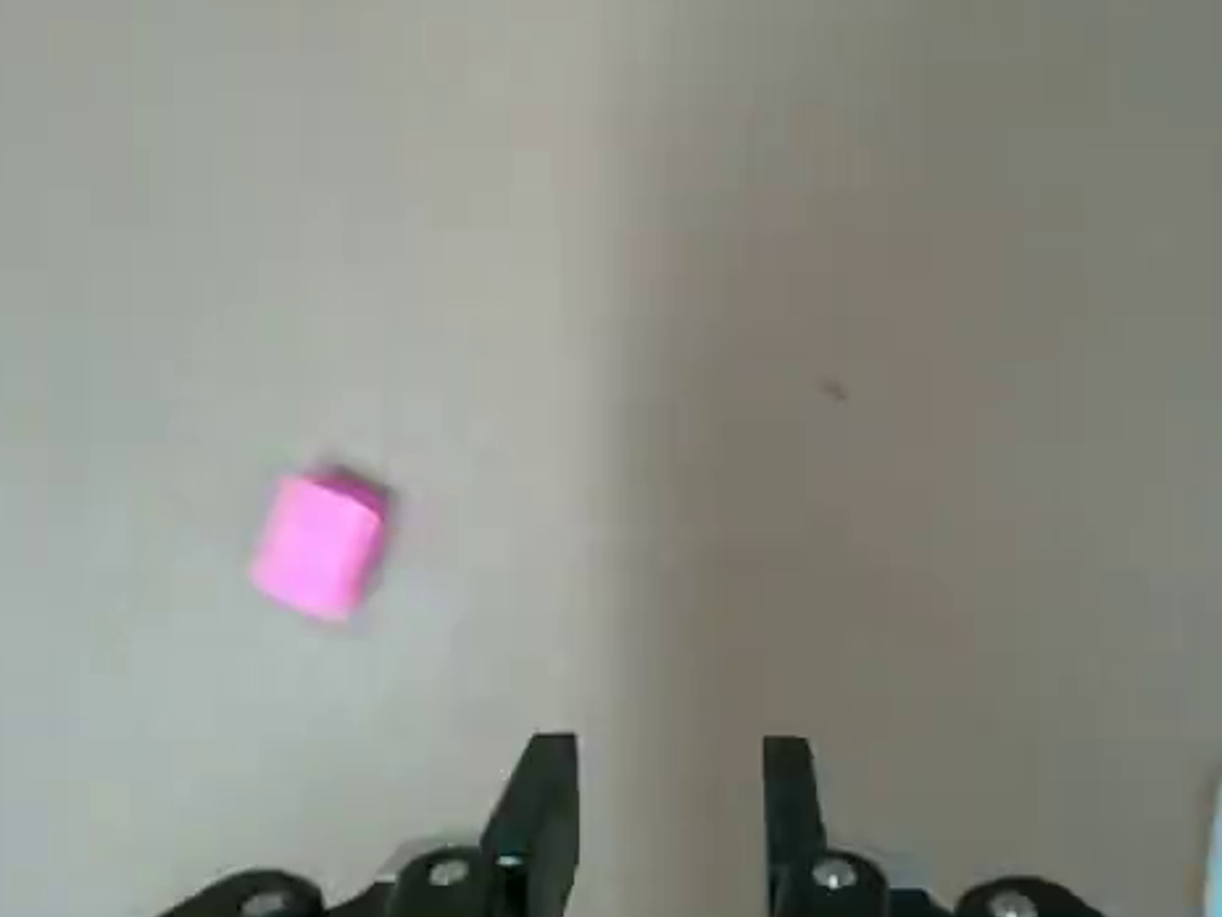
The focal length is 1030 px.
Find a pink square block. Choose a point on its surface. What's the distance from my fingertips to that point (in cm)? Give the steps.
Where the fingertips would meet: at (672, 789), depth ≈ 15.6 cm
Pink square block: at (327, 528), depth ≈ 26.7 cm
Forward = object depth - fingertip depth = 26.7 - 15.6 = 11.1 cm
Right of the fingertips ≈ -9.6 cm
Down from the fingertips ≈ -3.2 cm
Distance = √(forward² + right² + down²) = √(11.1² + (-9.6)² + (-3.2)²) = 15.0 cm
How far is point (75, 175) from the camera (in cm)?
26.8
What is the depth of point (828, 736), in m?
0.287
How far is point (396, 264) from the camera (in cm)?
27.0
